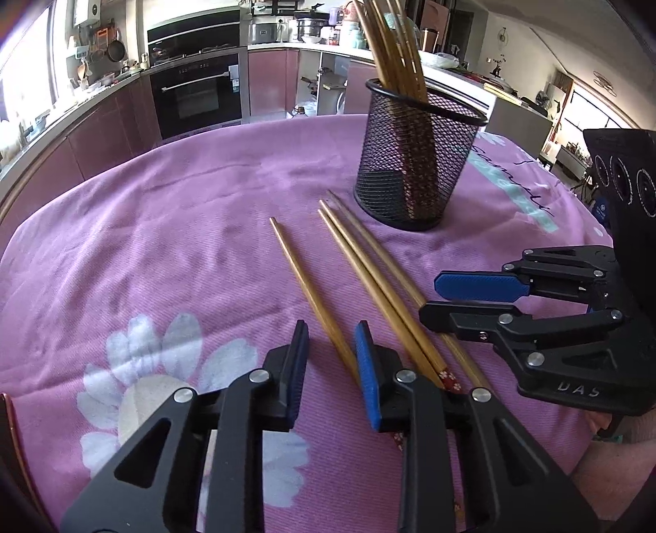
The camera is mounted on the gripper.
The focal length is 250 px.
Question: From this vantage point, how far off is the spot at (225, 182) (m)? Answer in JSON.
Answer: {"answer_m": 0.200}

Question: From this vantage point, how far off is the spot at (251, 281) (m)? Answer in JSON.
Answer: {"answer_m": 0.143}

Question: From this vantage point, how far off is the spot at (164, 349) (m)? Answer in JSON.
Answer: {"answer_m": 0.109}

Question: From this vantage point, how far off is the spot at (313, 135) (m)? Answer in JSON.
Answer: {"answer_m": 0.260}

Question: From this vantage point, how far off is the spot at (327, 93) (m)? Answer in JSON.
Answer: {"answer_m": 1.385}

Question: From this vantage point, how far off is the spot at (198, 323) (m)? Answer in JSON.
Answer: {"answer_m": 0.121}

